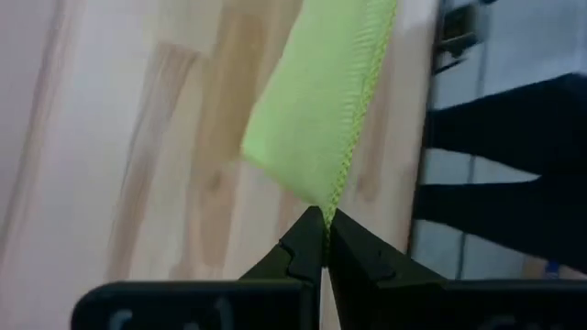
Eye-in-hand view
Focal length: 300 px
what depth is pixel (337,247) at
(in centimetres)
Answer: 8.2 cm.
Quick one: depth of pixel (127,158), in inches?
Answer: 8.3 in.
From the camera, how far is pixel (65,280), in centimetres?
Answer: 19.2 cm.
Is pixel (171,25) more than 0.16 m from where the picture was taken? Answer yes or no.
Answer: Yes.
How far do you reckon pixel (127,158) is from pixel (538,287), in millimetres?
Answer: 231 mm.
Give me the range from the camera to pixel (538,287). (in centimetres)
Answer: 3.5 cm.
